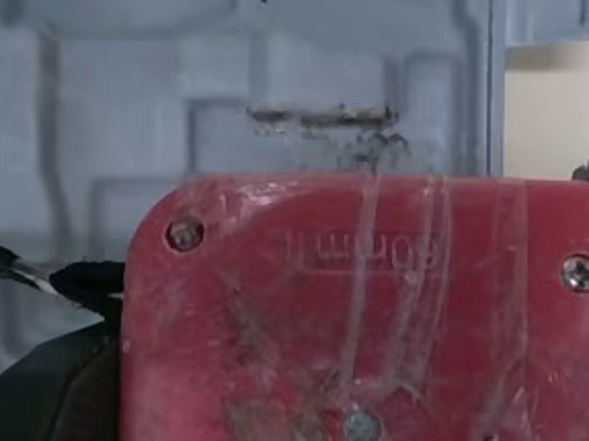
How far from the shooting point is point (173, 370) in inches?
3.45

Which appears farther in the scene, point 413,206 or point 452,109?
point 452,109

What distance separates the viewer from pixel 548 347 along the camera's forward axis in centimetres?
8.8

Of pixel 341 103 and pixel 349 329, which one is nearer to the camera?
pixel 349 329

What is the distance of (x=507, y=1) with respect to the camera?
6.86 inches

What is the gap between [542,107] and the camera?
0.599 ft

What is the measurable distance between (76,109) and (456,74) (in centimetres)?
8.2

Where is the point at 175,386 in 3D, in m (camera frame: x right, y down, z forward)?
(-0.014, 0.019, 0.087)

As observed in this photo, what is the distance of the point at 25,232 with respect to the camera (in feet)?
0.559

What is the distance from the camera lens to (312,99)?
17.5 cm

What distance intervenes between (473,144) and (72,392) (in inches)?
4.68

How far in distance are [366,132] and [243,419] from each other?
3.95 inches

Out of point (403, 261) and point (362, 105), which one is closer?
point (403, 261)

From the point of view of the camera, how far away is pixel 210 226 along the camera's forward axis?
0.298 ft

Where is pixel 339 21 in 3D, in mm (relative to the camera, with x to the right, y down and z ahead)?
(9, -43, 175)

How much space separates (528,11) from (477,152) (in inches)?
1.25

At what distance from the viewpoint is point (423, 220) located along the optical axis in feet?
0.296

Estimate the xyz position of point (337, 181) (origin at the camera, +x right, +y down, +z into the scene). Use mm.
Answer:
(5, -4, 92)

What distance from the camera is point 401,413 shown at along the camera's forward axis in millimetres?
86

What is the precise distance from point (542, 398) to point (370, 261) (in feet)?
0.080
